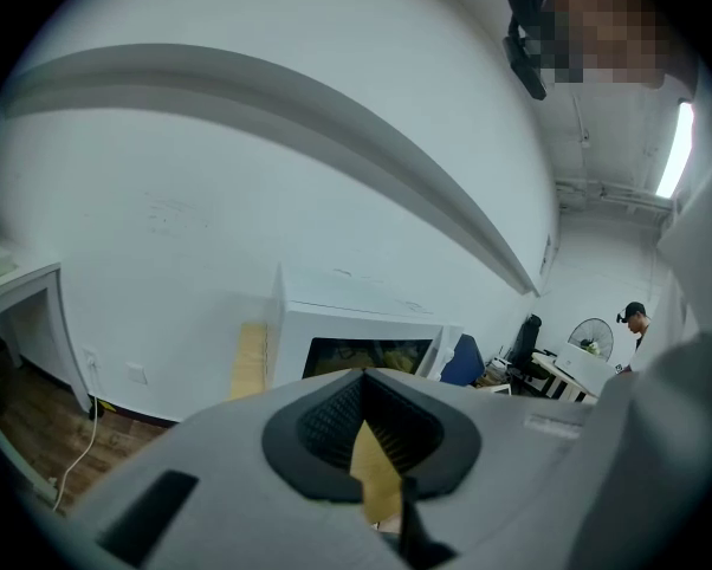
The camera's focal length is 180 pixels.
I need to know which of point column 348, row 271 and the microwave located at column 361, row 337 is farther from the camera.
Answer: Point column 348, row 271.
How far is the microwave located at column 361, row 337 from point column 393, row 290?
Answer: 58.6cm.
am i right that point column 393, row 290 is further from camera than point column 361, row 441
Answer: Yes.
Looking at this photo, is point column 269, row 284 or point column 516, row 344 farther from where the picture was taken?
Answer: Point column 516, row 344.
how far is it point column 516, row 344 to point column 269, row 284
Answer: 309.4cm.
